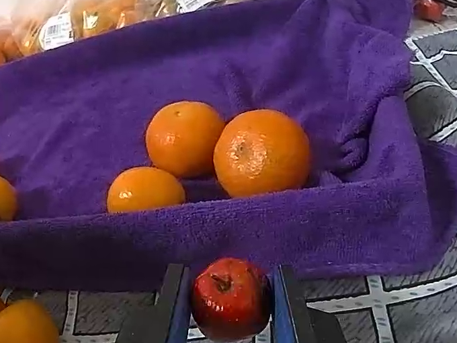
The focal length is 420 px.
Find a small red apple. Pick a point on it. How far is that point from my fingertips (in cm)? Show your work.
Where the fingertips would meet: at (234, 286), depth ≈ 12.9 cm
Small red apple: at (230, 299), depth ≈ 10.8 cm
Forward = object depth − fingertip depth = 10.8 − 12.9 = -2.1 cm
Right of the fingertips ≈ -0.1 cm
Down from the fingertips ≈ -0.2 cm
Total distance = √(forward² + right² + down²) = √((-2.1)² + (-0.1)² + (-0.2)²) = 2.1 cm
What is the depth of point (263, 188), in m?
0.163
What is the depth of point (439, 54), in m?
0.243
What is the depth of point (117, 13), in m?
0.380
